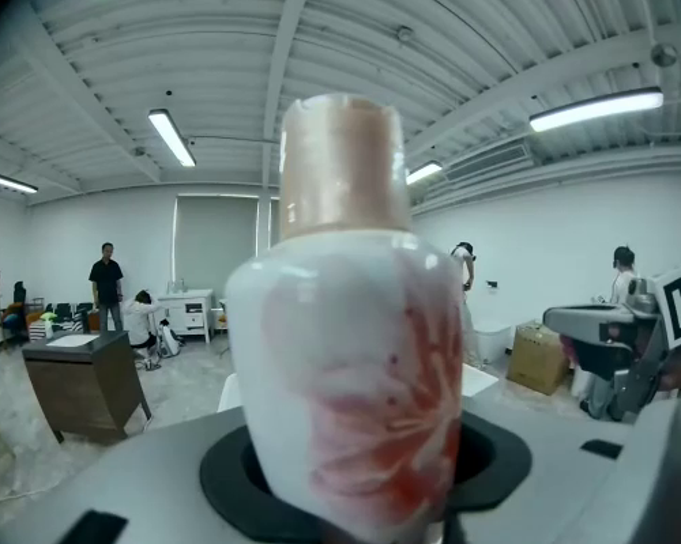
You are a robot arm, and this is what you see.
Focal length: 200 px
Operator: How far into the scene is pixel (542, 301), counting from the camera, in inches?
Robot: 82.9 inches
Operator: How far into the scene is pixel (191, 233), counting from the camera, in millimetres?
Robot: 3502 millimetres
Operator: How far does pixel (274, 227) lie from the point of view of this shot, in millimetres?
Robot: 4103 millimetres
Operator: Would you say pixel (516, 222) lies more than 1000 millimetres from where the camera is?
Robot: yep
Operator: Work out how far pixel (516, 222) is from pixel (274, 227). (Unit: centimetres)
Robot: 434.4 centimetres
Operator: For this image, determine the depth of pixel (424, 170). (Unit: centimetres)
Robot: 261.6 centimetres
